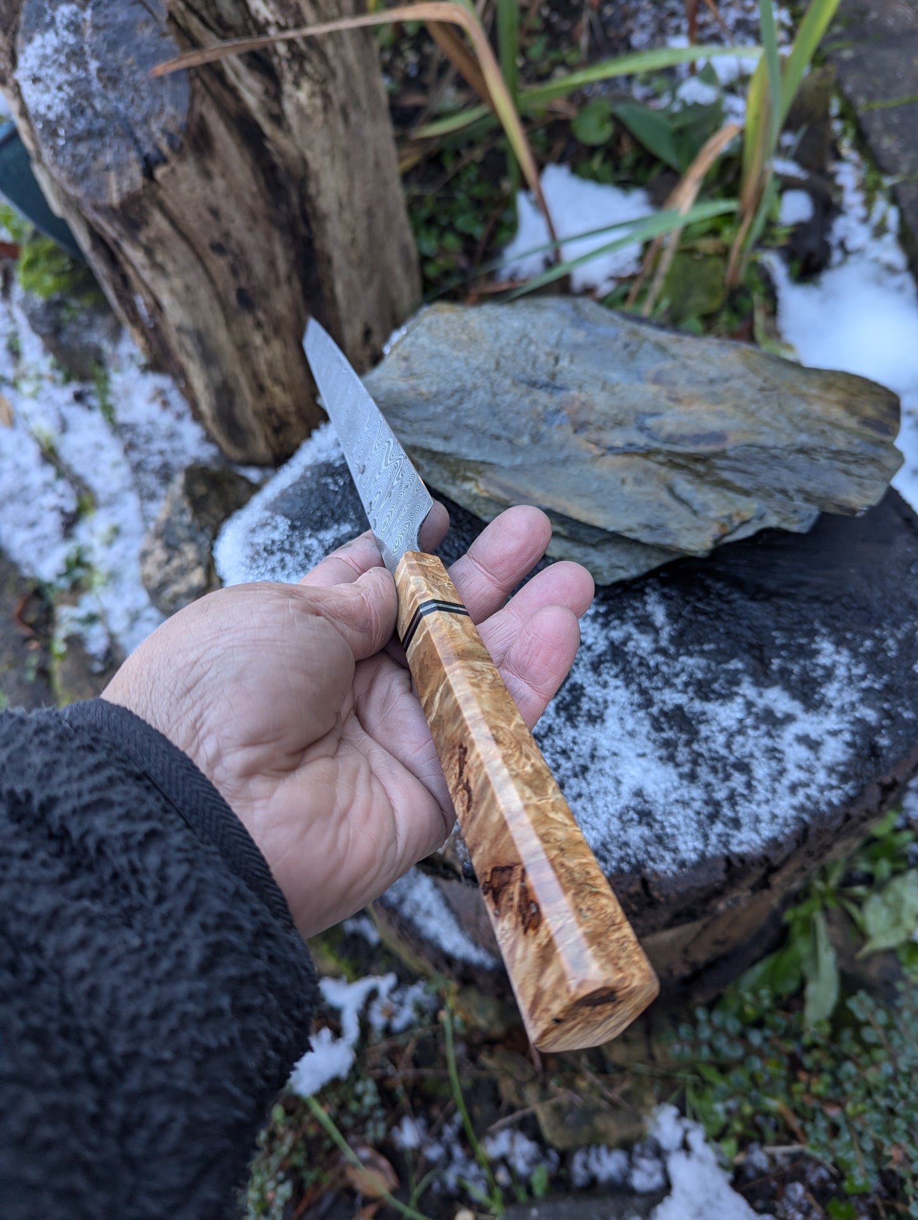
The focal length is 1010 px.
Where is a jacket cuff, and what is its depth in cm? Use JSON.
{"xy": [185, 795], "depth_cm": 28.8}
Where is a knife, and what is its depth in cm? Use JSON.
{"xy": [493, 758], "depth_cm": 28.0}
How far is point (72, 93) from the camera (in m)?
0.405
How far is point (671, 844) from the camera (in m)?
0.346
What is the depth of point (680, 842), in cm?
34.6
